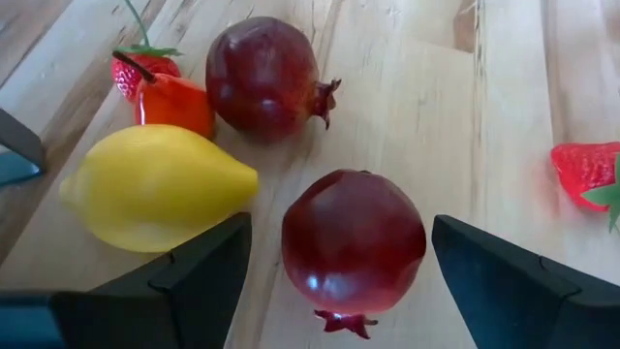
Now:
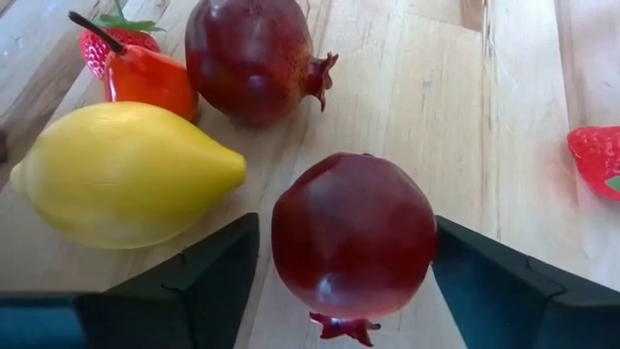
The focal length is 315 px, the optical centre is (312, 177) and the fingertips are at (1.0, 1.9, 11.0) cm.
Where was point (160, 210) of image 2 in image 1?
[183, 218]
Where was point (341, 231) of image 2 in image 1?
[341, 240]
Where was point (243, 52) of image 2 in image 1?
[257, 80]
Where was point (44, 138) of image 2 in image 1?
[87, 156]
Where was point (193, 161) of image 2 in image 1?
[213, 176]
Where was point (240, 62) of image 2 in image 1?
[255, 89]
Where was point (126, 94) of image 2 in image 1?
[154, 116]
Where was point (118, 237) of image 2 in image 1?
[147, 242]
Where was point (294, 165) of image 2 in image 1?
[301, 176]
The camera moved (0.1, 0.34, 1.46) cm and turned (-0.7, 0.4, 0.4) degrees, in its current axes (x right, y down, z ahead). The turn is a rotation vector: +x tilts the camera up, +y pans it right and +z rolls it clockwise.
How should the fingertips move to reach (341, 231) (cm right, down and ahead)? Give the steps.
Same point in image 1: (341, 240)
Lens distortion: small
Corrected for the turn = (341, 240) rotated by (0.7, -0.4, -0.4) degrees = (339, 236)
Shift in y = 236 - 231 = 5 px, too small to triangulate
Depth by eye: about 8.0 cm
Right of the camera = (x - centre x) * depth / focal length = (341 - 312) * 8.0 / 315 = 0.7 cm
Down from the camera = (y - centre y) * depth / focal length = (231 - 177) * 8.0 / 315 = 1.4 cm
Offset = (right, down, depth) - fingertips = (0.7, 1.4, 8.0) - (1.0, 1.9, 11.0) = (-0.3, -0.5, -3.0) cm
Between the fingers? maybe
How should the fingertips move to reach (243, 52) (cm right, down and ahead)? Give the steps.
Same point in image 1: (257, 80)
Lens distortion: small
Corrected for the turn = (257, 80) rotated by (0.7, -0.4, -0.4) degrees = (254, 76)
Shift in y = 76 - 52 = 24 px
Pixels from centre = 76 - 177 = -101 px
Depth = (focal length * move down - pixels from centre * move ahead) / shift = (315 * 0.34 - (-101) * 1.46) / 24 = (107.1 - (-147.46)) / 24 = 254.56 / 24 = 10.6 cm
Right of the camera = (x - centre x) * depth / focal length = (243 - 312) * 10.6 / 315 = -2.3 cm
Down from the camera = (y - centre y) * depth / focal length = (52 - 177) * 10.6 / 315 = -4.2 cm
Offset = (right, down, depth) - fingertips = (-2.3, -4.2, 10.6) - (1.0, 1.9, 11.0) = (-3.3, -6.1, -0.4) cm
Between the fingers? no
